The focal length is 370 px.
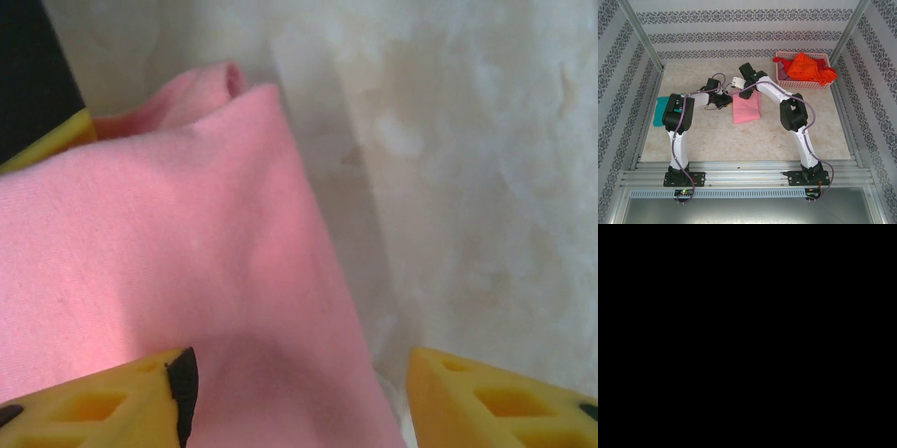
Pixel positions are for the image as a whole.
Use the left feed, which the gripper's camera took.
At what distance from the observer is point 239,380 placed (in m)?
0.14

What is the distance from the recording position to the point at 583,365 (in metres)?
0.21

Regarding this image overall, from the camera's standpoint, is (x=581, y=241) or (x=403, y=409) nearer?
(x=403, y=409)

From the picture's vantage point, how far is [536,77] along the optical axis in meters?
0.18

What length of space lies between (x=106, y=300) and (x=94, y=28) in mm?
93

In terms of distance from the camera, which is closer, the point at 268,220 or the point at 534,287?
the point at 268,220

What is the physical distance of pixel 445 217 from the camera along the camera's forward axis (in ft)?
0.57

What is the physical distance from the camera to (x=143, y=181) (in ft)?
0.39

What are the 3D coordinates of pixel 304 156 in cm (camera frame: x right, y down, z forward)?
(0.2, -3.0, 15.2)

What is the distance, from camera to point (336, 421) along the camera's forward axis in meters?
0.16

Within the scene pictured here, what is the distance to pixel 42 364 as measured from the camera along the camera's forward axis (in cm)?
12.1

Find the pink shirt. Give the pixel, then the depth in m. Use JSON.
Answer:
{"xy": [169, 253], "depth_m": 0.126}

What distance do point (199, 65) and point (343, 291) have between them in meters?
0.11

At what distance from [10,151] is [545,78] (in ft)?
0.74

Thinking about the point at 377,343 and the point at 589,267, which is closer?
the point at 377,343

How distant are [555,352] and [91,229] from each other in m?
0.24

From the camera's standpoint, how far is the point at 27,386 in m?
0.12

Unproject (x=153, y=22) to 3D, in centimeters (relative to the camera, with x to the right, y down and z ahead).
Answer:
(-5.2, -7.4, 13.0)
